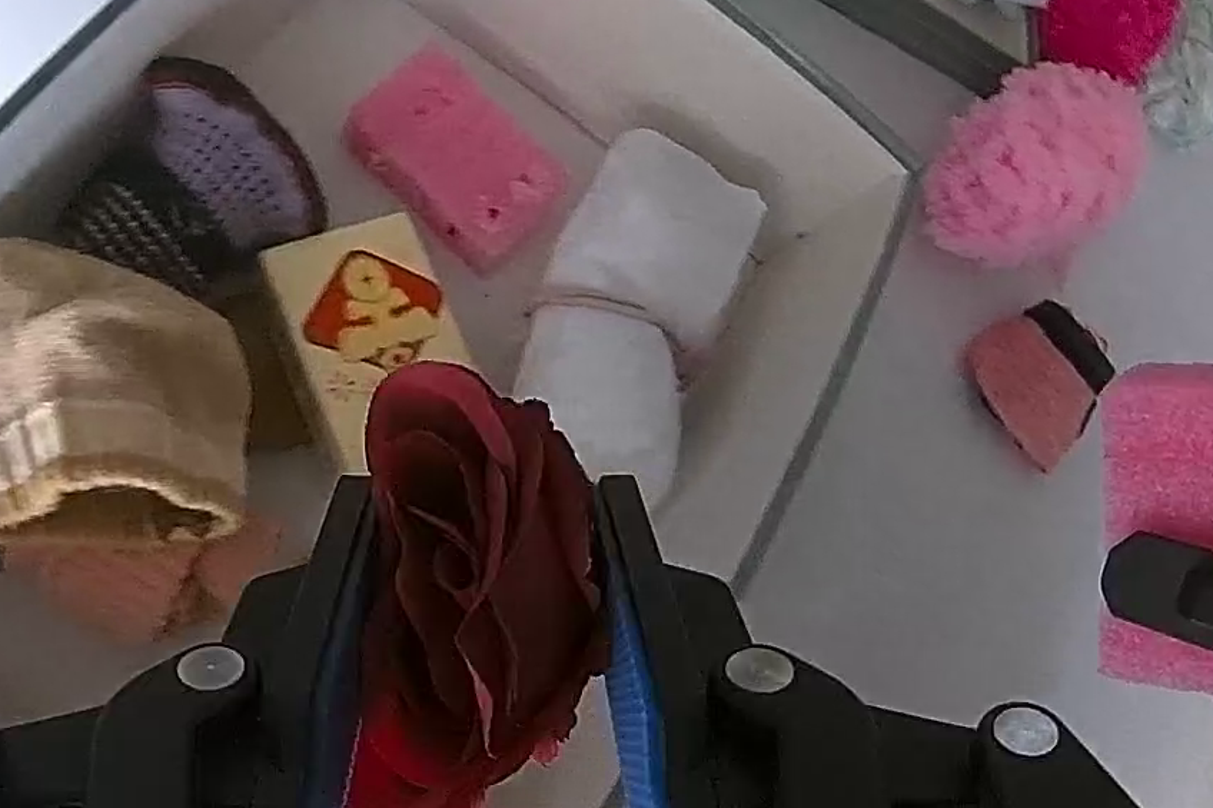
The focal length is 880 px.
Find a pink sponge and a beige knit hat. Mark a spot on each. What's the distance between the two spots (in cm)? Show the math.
Pink sponge: pixel (459, 156), depth: about 28.9 cm
Beige knit hat: pixel (95, 399), depth: about 16.8 cm
Offset in the image plane: about 9.7 cm
Depth offset = 28.9 - 16.8 = 12.1 cm
Straight-line distance = sqrt(offset in the image plane^2 + depth offset^2) = sqrt(9.7^2 + 12.1^2) = 15.5 cm
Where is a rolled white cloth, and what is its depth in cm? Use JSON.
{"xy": [645, 285], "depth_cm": 25.9}
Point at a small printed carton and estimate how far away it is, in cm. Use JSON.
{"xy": [366, 321], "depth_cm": 25.3}
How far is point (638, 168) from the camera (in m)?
0.273
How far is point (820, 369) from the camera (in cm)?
22.4
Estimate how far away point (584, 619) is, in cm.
10.3
